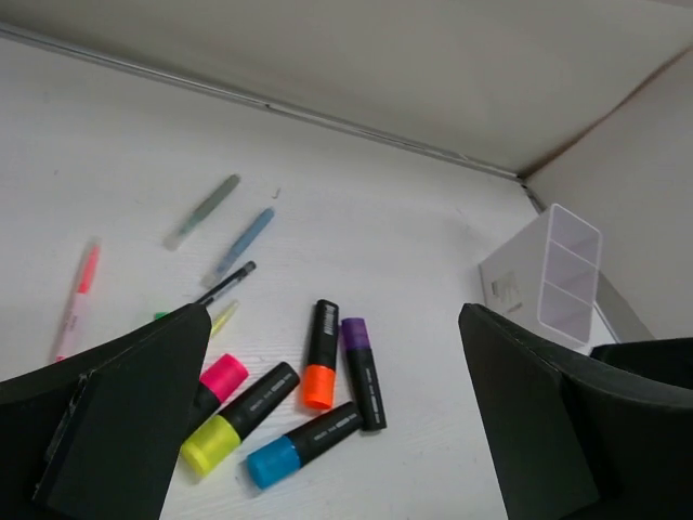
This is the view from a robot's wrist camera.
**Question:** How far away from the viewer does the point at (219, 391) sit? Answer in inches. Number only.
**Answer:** 12.0

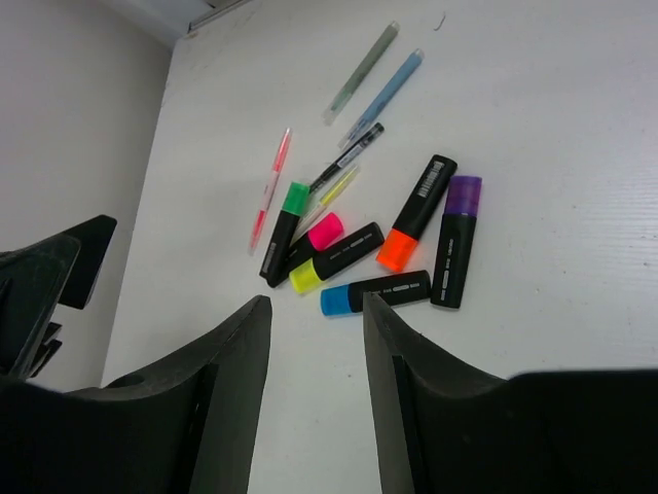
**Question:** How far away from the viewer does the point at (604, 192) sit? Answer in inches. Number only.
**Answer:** 10.8

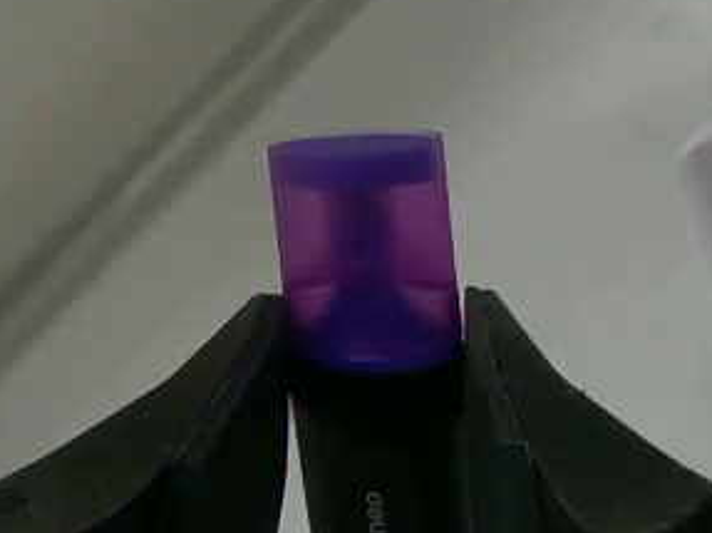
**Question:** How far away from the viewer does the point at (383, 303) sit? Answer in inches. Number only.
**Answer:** 5.1

